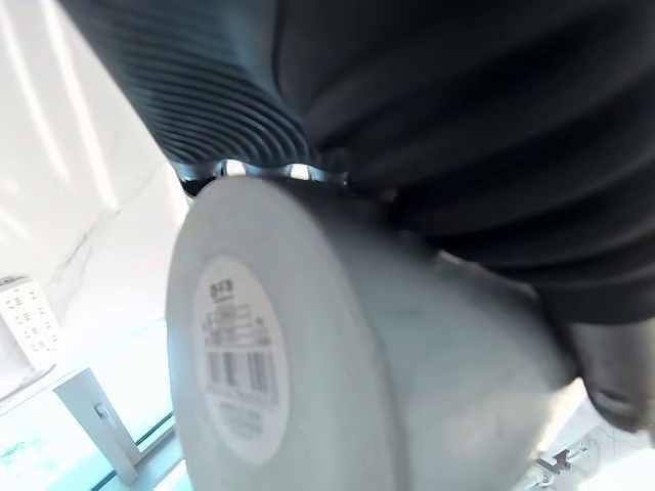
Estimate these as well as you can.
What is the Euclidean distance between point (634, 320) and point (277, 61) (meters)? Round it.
0.08
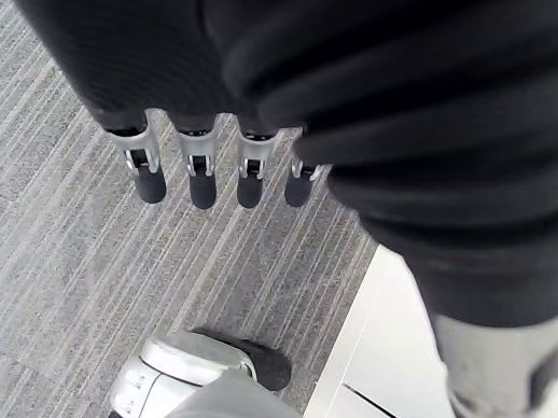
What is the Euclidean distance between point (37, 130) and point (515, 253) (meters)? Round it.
0.74
